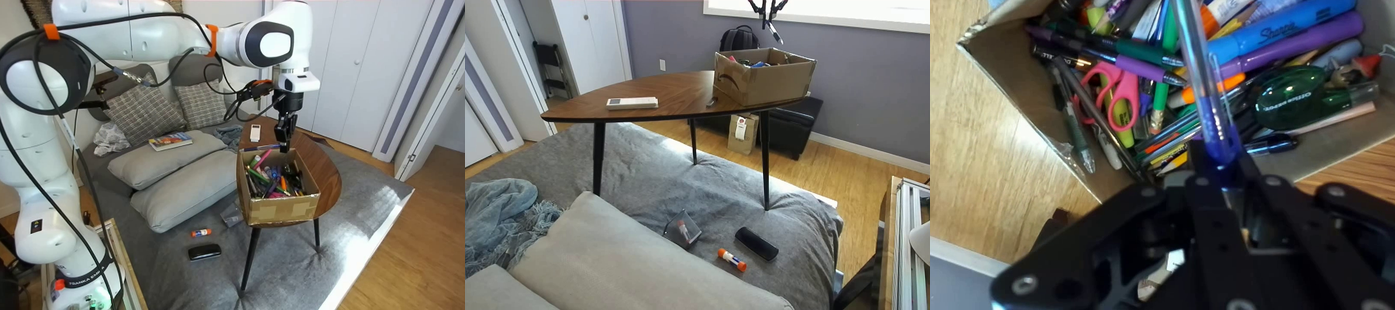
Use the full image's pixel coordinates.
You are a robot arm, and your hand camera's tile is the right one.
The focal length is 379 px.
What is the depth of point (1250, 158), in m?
0.149
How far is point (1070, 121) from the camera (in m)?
0.288
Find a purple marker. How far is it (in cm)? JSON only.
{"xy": [1292, 44], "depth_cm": 26.2}
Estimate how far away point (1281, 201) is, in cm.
11.5
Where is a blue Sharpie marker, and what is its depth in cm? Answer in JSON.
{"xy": [1282, 23], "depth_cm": 24.9}
